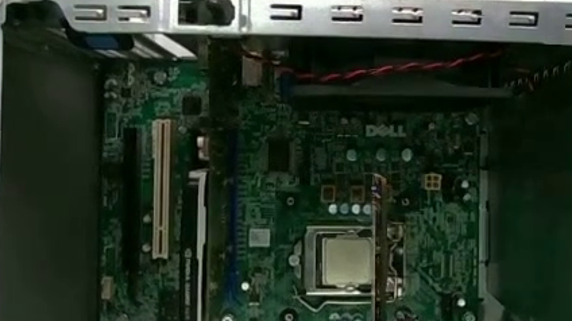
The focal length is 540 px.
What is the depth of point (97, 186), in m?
0.337
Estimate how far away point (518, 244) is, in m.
0.310
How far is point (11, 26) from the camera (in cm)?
19.9
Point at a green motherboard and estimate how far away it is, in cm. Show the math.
Pixel: (288, 242)
Opposite edges: (102, 246), (477, 256)
Span in the image = √((477 − 102)² + (256 − 246)²) = 375 px
Actual span ≈ 24.2 cm
Distance = focal length × actual span ÷ span in the image = 540 × 24.2 ÷ 375 = 34.8 cm
